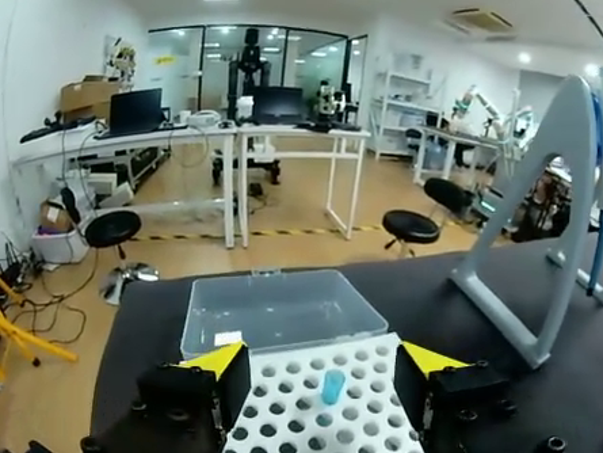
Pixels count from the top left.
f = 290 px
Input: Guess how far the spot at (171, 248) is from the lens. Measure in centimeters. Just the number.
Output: 174
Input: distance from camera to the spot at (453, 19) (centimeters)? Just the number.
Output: 313
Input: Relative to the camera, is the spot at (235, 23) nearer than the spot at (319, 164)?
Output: Nope
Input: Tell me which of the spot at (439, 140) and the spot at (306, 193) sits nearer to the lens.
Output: spot at (306, 193)
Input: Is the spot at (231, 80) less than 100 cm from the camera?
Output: Nope
